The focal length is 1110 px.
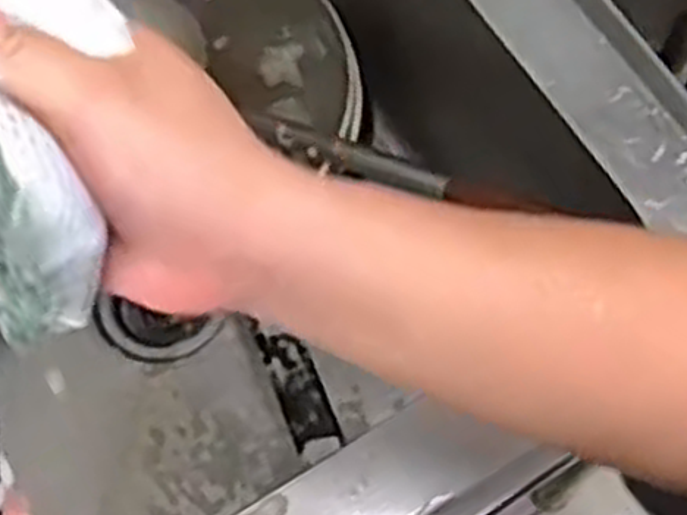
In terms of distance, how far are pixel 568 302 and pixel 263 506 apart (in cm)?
27.3

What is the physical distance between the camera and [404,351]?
0.365 m

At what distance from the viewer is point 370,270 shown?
34.3 centimetres

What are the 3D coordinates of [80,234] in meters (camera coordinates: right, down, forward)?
(-0.071, -0.006, 0.305)

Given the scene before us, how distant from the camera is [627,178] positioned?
0.646 m

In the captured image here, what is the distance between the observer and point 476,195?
0.682 metres

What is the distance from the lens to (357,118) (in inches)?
34.61

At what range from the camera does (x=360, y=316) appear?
0.354 m

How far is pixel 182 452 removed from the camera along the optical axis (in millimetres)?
906

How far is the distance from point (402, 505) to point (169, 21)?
1.640 feet

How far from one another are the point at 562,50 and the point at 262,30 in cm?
30.2

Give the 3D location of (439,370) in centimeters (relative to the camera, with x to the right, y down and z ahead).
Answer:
(3.3, 3.8, 37.1)

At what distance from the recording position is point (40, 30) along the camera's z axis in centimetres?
31.4

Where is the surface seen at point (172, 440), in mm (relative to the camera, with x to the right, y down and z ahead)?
(-136, 147, 907)

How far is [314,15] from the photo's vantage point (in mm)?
888
